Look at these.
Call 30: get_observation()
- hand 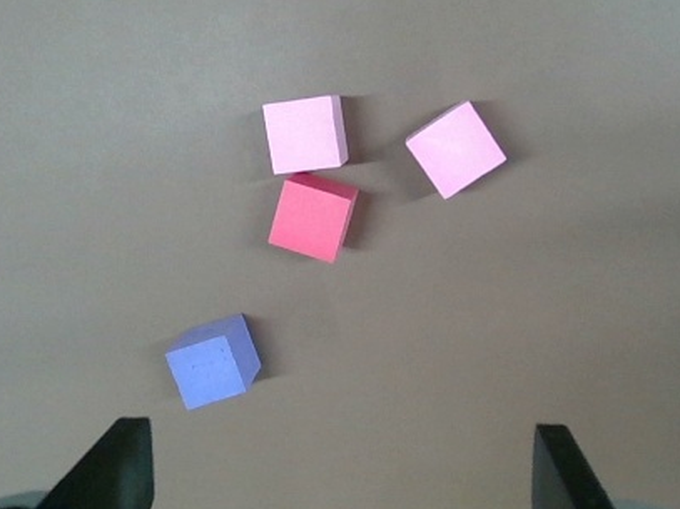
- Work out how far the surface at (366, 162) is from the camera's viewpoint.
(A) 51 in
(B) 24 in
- (B)
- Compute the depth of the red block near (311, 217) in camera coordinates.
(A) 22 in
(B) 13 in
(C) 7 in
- (A)
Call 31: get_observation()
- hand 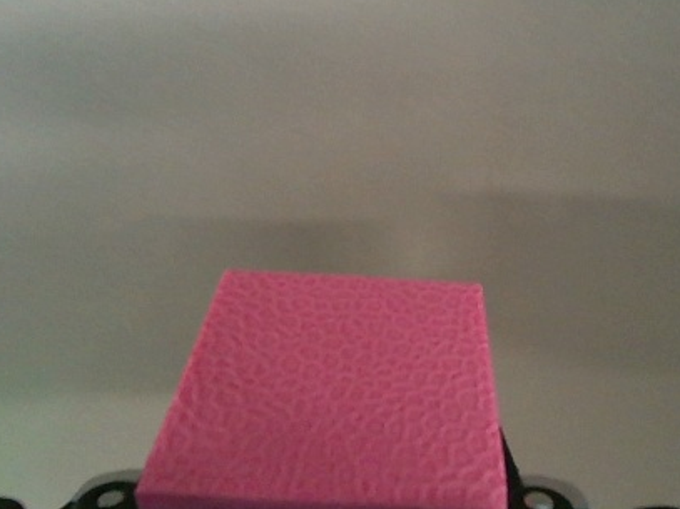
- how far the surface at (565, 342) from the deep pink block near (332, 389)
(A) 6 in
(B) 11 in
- (A)
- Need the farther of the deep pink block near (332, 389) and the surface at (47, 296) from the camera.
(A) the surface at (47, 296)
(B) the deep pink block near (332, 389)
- (A)
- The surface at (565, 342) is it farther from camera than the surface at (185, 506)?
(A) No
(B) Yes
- (B)
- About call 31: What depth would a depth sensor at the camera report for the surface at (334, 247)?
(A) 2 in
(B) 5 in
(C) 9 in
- (C)
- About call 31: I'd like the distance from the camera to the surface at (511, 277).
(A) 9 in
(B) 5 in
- (A)
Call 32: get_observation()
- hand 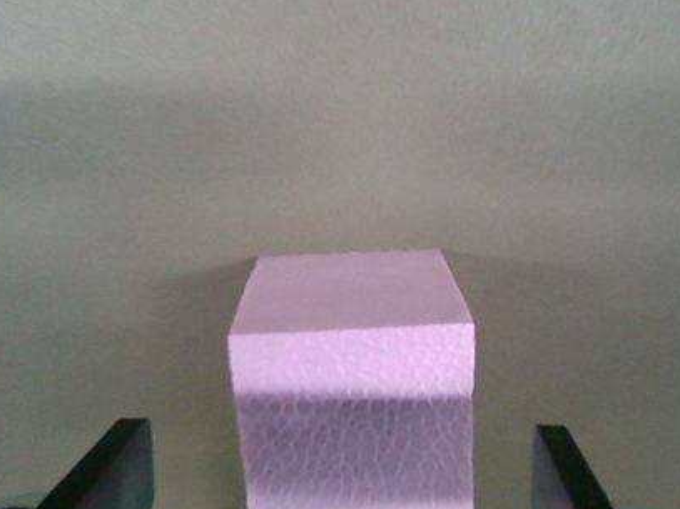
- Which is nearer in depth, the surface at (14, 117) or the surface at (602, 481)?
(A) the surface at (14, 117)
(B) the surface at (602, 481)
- (A)
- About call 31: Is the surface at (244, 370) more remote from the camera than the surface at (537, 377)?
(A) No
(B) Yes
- (A)
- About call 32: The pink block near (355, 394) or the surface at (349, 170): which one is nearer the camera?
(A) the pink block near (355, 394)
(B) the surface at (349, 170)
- (A)
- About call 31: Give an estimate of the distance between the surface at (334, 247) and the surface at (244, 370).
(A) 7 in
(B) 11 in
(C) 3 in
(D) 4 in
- (D)
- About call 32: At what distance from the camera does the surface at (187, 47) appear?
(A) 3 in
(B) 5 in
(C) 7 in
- (C)
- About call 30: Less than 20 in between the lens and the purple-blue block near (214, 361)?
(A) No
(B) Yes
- (A)
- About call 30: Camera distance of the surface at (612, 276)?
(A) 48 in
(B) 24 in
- (B)
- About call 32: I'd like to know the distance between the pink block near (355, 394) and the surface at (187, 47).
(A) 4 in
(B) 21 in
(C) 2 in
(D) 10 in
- (A)
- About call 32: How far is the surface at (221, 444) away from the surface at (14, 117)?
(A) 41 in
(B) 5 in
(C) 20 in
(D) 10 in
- (B)
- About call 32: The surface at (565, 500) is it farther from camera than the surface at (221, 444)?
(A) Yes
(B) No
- (B)
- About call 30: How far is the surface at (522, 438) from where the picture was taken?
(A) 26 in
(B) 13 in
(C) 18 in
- (A)
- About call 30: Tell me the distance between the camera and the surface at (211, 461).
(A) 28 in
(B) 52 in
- (A)
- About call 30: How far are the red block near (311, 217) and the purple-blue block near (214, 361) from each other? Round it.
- 6 in
